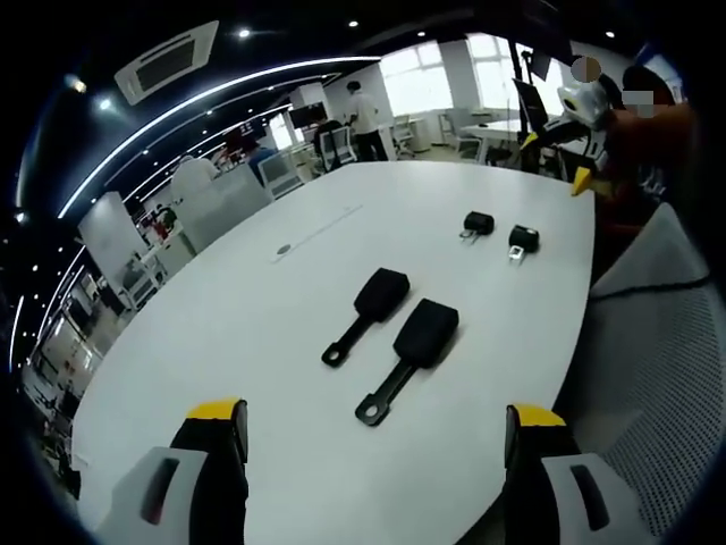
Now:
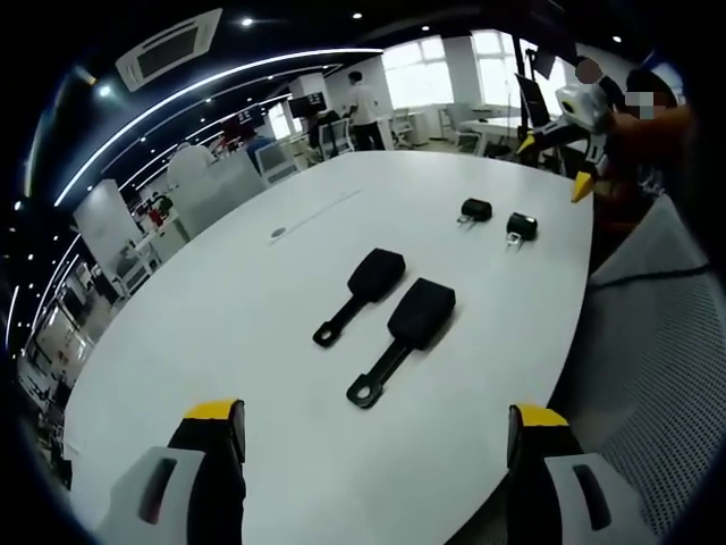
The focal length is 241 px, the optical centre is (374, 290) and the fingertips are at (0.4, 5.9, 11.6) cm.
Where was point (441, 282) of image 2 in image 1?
[445, 302]
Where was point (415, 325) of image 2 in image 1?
[420, 345]
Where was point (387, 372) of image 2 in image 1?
[393, 392]
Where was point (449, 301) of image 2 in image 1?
[452, 320]
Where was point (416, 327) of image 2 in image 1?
[421, 347]
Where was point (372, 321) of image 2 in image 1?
[378, 342]
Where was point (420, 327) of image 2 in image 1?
[425, 347]
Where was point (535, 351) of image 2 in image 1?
[537, 365]
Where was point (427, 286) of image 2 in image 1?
[430, 307]
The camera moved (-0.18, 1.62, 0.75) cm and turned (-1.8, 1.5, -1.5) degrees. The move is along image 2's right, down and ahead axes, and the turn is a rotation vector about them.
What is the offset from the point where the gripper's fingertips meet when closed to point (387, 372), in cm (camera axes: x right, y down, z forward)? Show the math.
Same point in image 1: (393, 392)
Lens distortion: too large to triangulate
Depth ≈ 22.9 cm
Right of the camera ≈ 1.3 cm
Down from the camera ≈ 8.1 cm
Offset = (right, down, depth) - fingertips = (1.3, 8.1, 22.9) - (0.4, 5.9, 11.6) = (0.9, 2.2, 11.3) cm
Between the fingers? no
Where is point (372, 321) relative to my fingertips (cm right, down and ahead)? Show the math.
Same point in image 1: (378, 342)
Lens distortion: small
Corrected for the turn = (378, 342) rotated by (1.8, -1.5, 1.5) degrees = (370, 334)
Parallax in y = 334 - 321 = 13 px
Pixels from centre = 334 - 290 = 44 px
Depth = (focal length × move down - pixels from centre × move ahead) / parallax = (241 × 1.62 - 44 × 0.75) / 13 = (390.42 - 33) / 13 = 357.42 / 13 = 27.5 cm
Right of the camera = (x - centre x) × depth / focal length = (372 - 374) × 27.5 / 241 = -0.2 cm
Down from the camera = (y - centre y) × depth / focal length = (321 - 290) × 27.5 / 241 = 3.5 cm
Offset = (right, down, depth) - fingertips = (-0.2, 3.5, 27.5) - (0.4, 5.9, 11.6) = (-0.6, -2.4, 15.9) cm
Between the fingers? no
